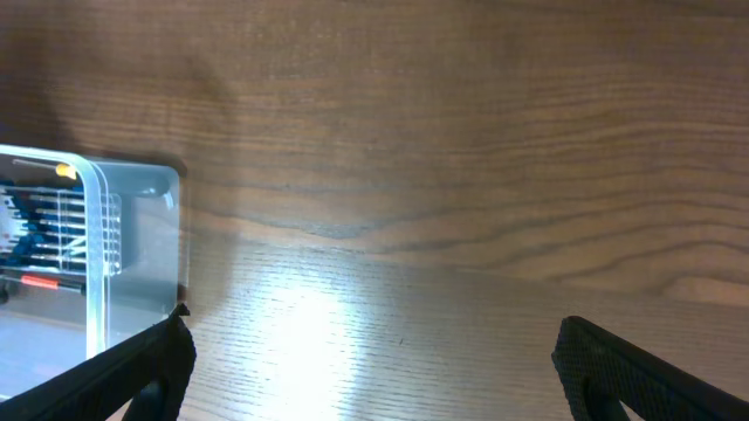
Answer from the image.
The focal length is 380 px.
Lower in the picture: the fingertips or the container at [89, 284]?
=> the fingertips
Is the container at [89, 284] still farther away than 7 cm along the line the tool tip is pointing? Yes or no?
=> yes
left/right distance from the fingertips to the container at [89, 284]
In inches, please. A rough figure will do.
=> 7 in to the left
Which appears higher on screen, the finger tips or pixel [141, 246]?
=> pixel [141, 246]
